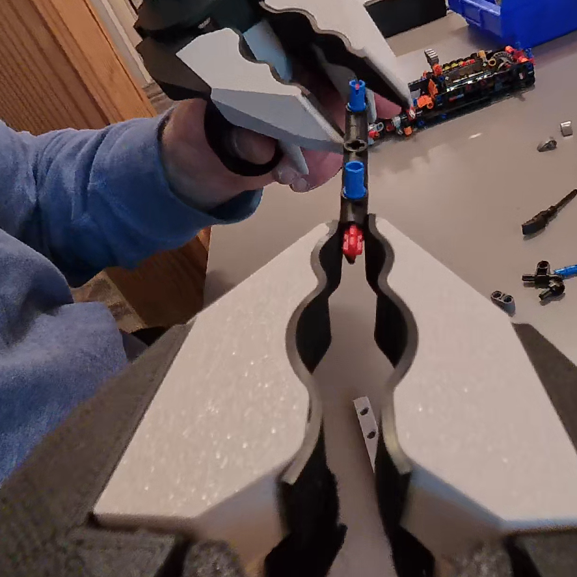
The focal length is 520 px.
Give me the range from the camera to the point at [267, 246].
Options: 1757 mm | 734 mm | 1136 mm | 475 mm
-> 475 mm
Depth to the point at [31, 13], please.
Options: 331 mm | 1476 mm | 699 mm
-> 699 mm
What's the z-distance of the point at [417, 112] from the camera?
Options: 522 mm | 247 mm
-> 522 mm
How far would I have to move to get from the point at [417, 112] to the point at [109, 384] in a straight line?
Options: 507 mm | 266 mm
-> 507 mm
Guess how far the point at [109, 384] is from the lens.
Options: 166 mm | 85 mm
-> 85 mm
